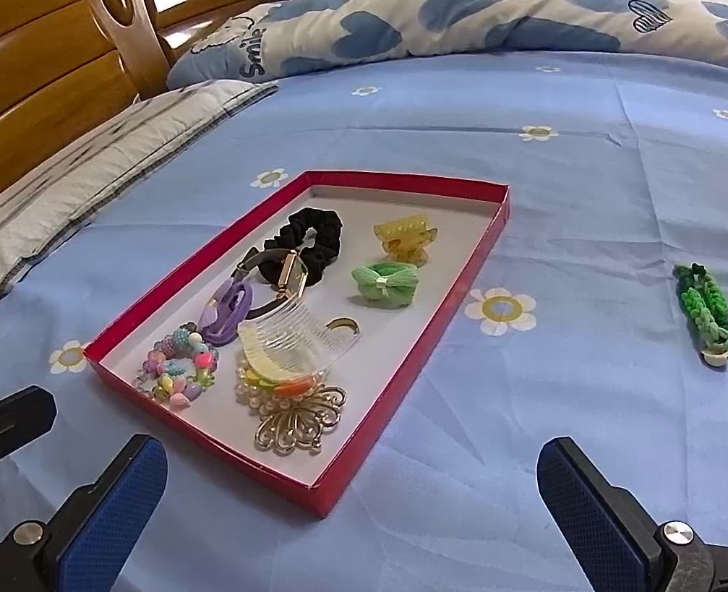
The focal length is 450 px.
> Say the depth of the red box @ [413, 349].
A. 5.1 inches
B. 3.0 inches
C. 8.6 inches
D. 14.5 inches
C
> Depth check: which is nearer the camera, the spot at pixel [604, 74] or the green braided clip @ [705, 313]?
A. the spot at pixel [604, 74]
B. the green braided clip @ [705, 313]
B
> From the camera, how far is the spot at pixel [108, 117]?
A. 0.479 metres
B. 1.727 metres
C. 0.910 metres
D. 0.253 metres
C
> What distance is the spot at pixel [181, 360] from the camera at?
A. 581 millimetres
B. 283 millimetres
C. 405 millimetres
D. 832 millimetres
B
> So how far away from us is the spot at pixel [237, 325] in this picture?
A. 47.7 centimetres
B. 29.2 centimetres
B
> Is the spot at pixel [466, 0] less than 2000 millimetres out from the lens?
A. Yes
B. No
A
